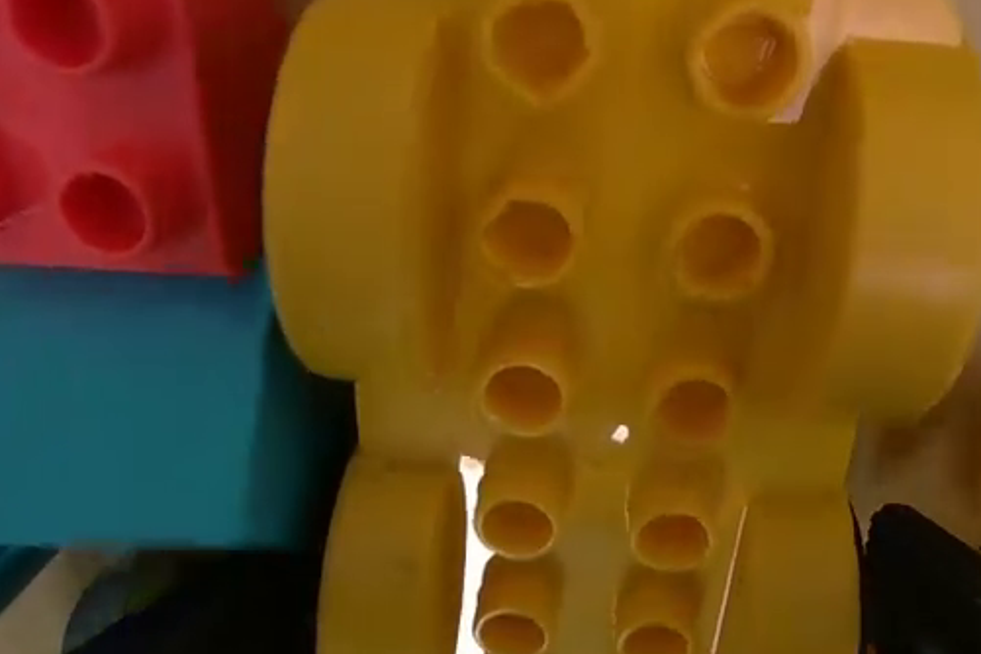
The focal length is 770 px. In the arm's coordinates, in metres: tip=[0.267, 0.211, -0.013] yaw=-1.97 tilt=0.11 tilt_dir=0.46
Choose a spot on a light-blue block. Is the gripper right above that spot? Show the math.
Light-blue block: at (134, 410)
Where the gripper would land: (592, 553)
Gap right in the picture ≈ -0.042 m
Gap up in the picture ≈ 0.029 m
Picture right, in the arm's axes = (cos(yaw), sin(yaw)) = (cos(-1.97), sin(-1.97)) = (-0.389, -0.921)
Picture up, in the arm's axes = (-sin(yaw), cos(yaw)) = (0.921, -0.389)
Move = gap right · picture right + gap up · picture up = -0.042 · (-0.389, -0.921) + 0.029 · (0.921, -0.389) = (0.043, 0.027) m
Target = tip + move = (0.267, 0.211) + (0.043, 0.027) = (0.310, 0.238) m
Distance to move = √(0.043² + 0.027²) = 0.051 m
Lined up (within 0.02 m)? 0.051 ≥ 0.02, so no
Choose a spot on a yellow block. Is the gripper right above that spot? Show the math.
Yellow block: at (625, 210)
Where the gripper would land: (592, 553)
Gap right in the picture ≈ 0.004 m
Gap up in the picture ≈ 0.049 m
Picture right, in the arm's axes = (cos(yaw), sin(yaw)) = (cos(-1.97), sin(-1.97)) = (-0.389, -0.921)
Picture up, in the arm's axes = (-sin(yaw), cos(yaw)) = (0.921, -0.389)
Move = gap right · picture right + gap up · picture up = 0.004 · (-0.389, -0.921) + 0.049 · (0.921, -0.389) = (0.044, -0.023) m
Target = tip + move = (0.267, 0.211) + (0.044, -0.023) = (0.311, 0.188) m
Distance to move = √(0.044² + (-0.023)²) = 0.050 m
Lined up (within 0.02 m)? 0.050 ≥ 0.02, so no
